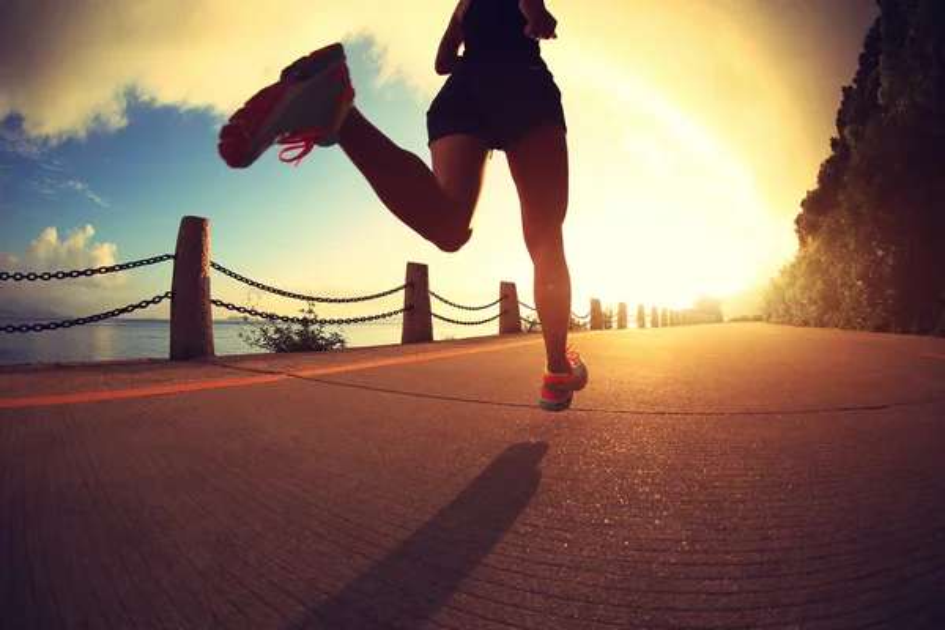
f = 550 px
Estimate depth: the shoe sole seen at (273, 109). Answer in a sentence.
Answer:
The scene depth at the shoe sole seen at (273, 109) is 95.7 centimeters.
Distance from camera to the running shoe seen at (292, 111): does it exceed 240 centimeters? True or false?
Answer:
false
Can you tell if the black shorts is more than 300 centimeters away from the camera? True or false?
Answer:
false
